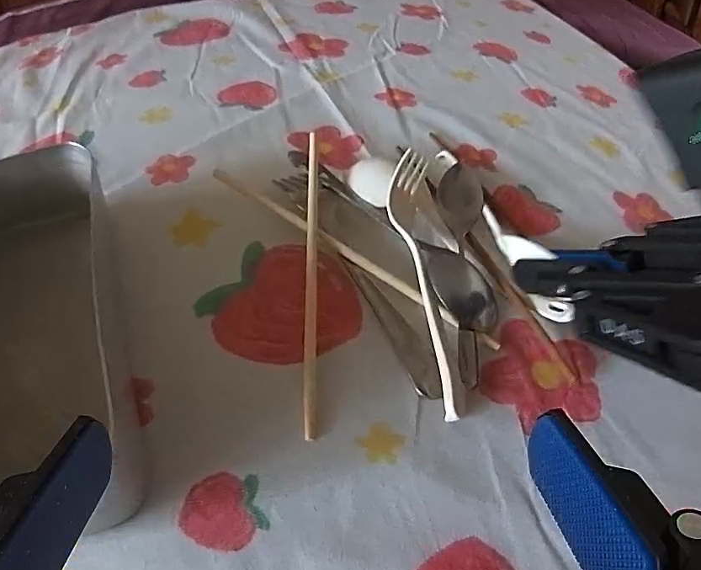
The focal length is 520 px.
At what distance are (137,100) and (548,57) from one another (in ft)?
1.429

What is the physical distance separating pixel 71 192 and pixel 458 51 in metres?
0.400

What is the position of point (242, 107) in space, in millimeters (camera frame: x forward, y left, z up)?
(392, 85, 142)

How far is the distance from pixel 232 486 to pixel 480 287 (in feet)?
0.538

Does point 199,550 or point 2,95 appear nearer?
point 199,550

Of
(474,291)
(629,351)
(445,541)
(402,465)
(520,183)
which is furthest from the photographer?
(520,183)

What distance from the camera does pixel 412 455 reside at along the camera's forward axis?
0.716ft

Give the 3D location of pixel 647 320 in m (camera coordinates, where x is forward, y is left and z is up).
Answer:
(0.159, -0.103, -0.013)

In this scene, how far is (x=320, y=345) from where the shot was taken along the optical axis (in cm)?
25.3

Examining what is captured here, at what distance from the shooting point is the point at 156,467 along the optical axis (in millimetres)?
204

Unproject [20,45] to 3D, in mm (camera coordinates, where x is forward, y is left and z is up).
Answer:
(487, 398, 291)

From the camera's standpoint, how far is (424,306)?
0.255 meters

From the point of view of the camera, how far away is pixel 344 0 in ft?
1.892

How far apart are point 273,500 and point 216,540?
0.096 ft

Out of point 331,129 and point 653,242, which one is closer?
point 653,242

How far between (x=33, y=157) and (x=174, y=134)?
0.125m

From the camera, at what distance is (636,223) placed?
334 millimetres

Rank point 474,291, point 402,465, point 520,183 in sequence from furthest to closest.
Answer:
1. point 520,183
2. point 474,291
3. point 402,465

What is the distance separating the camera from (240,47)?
0.470 metres

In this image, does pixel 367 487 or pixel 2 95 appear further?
pixel 2 95

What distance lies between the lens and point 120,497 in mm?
172

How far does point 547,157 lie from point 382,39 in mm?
233

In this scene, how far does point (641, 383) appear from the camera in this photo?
24.8 centimetres
